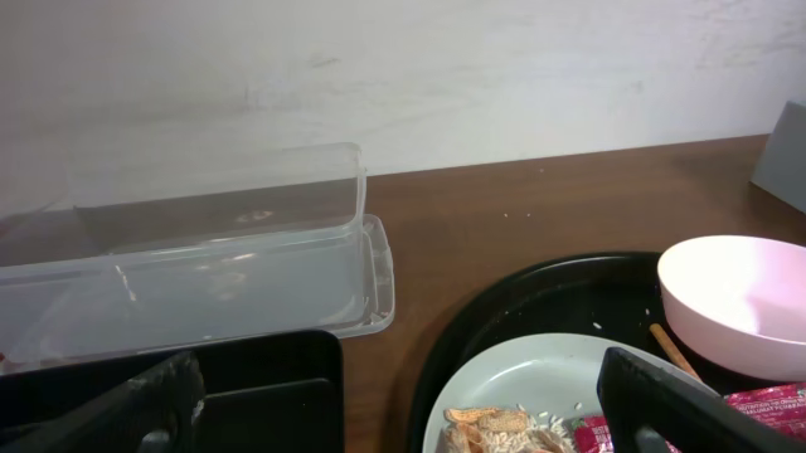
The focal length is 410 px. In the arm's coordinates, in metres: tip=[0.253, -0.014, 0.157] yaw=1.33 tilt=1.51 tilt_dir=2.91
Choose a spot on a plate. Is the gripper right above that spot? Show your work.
Plate: at (535, 371)
Going straight down, the gripper lands: below the picture
Offset right in the picture ≈ 0.081 m
Offset up in the picture ≈ 0.133 m
Picture right, in the arm's axes = (cos(yaw), sin(yaw)) = (cos(1.33), sin(1.33)) = (0.238, 0.971)
Picture up, in the arm's axes = (-sin(yaw), cos(yaw)) = (-0.971, 0.238)
Move = offset right · picture right + offset up · picture up = 0.081 · (0.238, 0.971) + 0.133 · (-0.971, 0.238) = (-0.110, 0.110) m
New position = tip + move = (0.253, -0.014) + (-0.110, 0.110) = (0.143, 0.096) m
Length of the move = √((-0.110)² + 0.110²) = 0.156 m
Lined up (within 0.02 m)? 0.156 ≥ 0.02, so no
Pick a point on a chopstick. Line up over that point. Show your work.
Chopstick: at (675, 356)
Going straight down, the gripper lands: below the picture
Offset right in the picture ≈ 0.182 m
Offset up in the picture ≈ 0.142 m
Picture right, in the arm's axes = (cos(yaw), sin(yaw)) = (cos(1.33), sin(1.33)) = (0.238, 0.971)
Picture up, in the arm's axes = (-sin(yaw), cos(yaw)) = (-0.971, 0.238)
Move = offset right · picture right + offset up · picture up = 0.182 · (0.238, 0.971) + 0.142 · (-0.971, 0.238) = (-0.095, 0.211) m
New position = tip + move = (0.253, -0.014) + (-0.095, 0.211) = (0.158, 0.197) m
Length of the move = √((-0.095)² + 0.211²) = 0.231 m
Lined up before the move (within 0.02 m)? 0.231 ≥ 0.02, so no
